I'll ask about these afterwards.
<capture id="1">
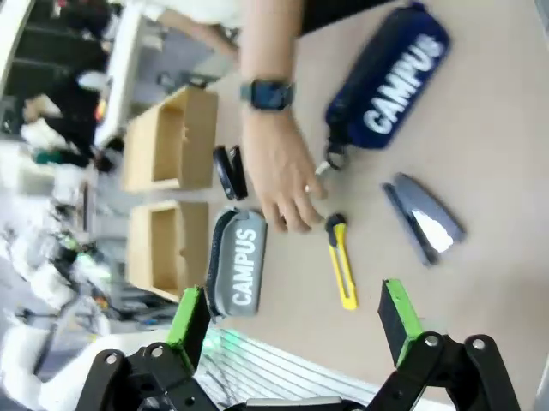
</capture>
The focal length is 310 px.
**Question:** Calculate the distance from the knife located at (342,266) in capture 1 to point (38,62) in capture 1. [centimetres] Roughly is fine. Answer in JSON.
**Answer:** {"estimate_cm": 643}

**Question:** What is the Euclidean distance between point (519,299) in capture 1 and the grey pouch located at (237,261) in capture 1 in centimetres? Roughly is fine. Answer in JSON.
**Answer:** {"estimate_cm": 47}

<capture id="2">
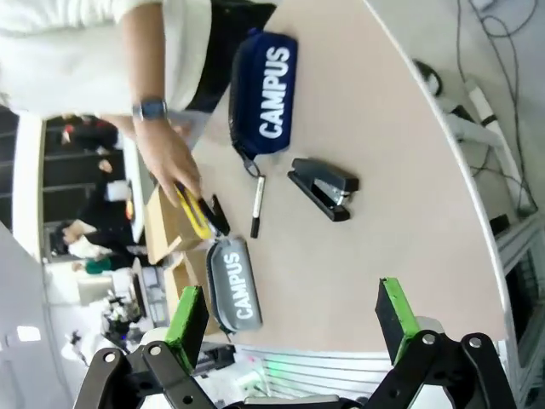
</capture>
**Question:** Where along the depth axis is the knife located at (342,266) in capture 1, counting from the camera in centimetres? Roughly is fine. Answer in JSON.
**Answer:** {"estimate_cm": 46}

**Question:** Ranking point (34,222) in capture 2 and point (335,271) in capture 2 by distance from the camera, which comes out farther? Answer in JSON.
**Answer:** {"estimate": "point (34,222) in capture 2"}

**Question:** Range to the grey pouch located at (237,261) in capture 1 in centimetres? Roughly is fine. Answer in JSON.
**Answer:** {"estimate_cm": 59}

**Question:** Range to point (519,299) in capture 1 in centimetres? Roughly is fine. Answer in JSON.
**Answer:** {"estimate_cm": 27}

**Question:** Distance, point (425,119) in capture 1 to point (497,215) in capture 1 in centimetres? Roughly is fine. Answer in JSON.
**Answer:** {"estimate_cm": 16}

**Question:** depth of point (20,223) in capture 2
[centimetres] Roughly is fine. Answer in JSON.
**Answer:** {"estimate_cm": 478}

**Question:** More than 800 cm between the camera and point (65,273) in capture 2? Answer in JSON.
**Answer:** {"estimate": false}

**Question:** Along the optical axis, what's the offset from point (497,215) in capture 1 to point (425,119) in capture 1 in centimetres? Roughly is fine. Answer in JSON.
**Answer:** {"estimate_cm": 7}

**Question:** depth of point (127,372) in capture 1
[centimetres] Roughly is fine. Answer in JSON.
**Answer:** {"estimate_cm": 9}

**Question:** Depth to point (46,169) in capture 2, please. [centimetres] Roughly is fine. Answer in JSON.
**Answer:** {"estimate_cm": 532}

